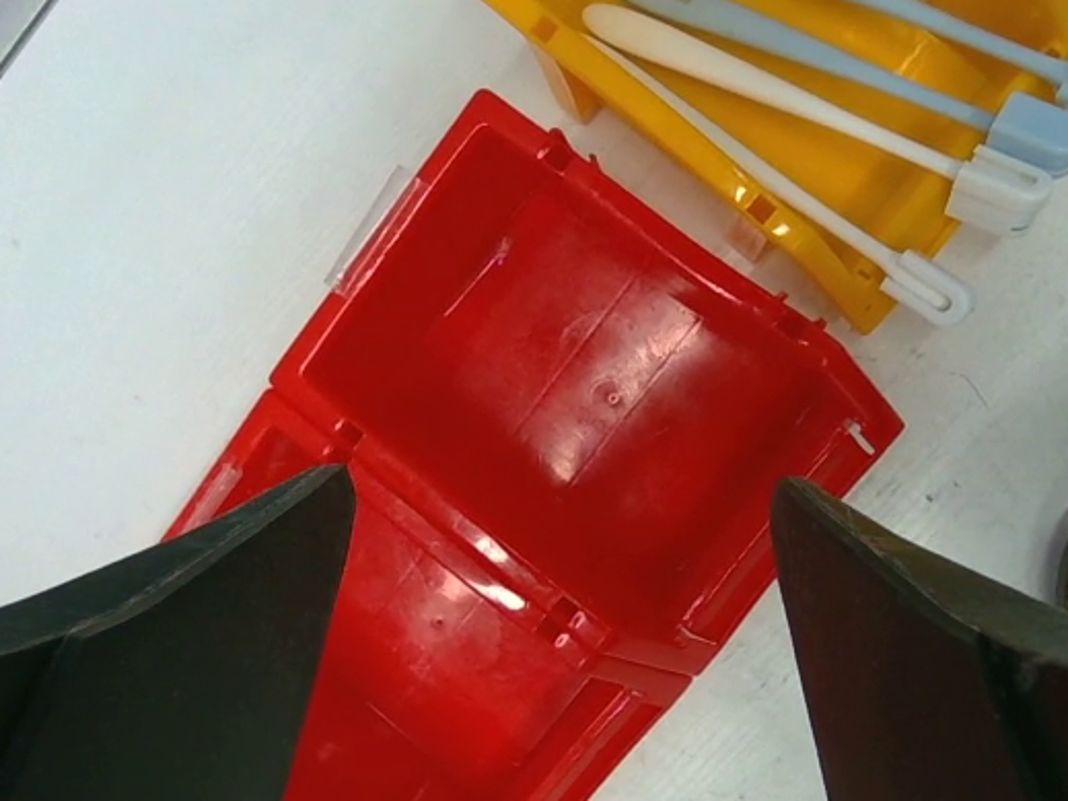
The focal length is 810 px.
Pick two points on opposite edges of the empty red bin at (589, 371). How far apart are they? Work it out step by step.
Real size: about 18.1 cm
Edge pixels: (261, 397), (674, 701)
Size in pixels = sqrt((674 - 261)^2 + (701 - 397)^2) = 513 px
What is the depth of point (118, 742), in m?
0.078
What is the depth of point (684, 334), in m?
0.326
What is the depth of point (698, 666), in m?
0.291
